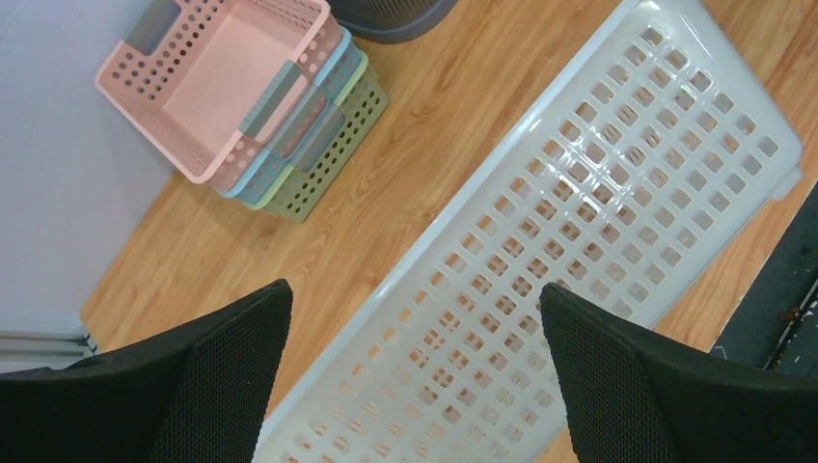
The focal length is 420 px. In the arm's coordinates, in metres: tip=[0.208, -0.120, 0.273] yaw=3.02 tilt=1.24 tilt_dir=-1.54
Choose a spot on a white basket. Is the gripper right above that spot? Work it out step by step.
White basket: pixel (606, 217)
Going straight down, the gripper lands at: (465, 312)
Error right in the picture ≈ 0.068 m
Error up in the picture ≈ 0.039 m
Picture right, in the arm's axes = (cos(yaw), sin(yaw)) = (cos(3.02), sin(3.02)) = (-0.993, 0.121)
Picture up, in the arm's axes = (-sin(yaw), cos(yaw)) = (-0.121, -0.993)
Move = error right * picture right + error up * picture up = 0.068 * (-0.993, 0.121) + 0.039 * (-0.121, -0.993) = (-0.072, -0.030) m
Target = tip + move = (0.208, -0.120) + (-0.072, -0.030) = (0.136, -0.150) m
Distance to move = sqrt((-0.072)^2 + (-0.030)^2) = 0.078 m
Lined up (within 0.02 m)? 0.078 >= 0.02, so no
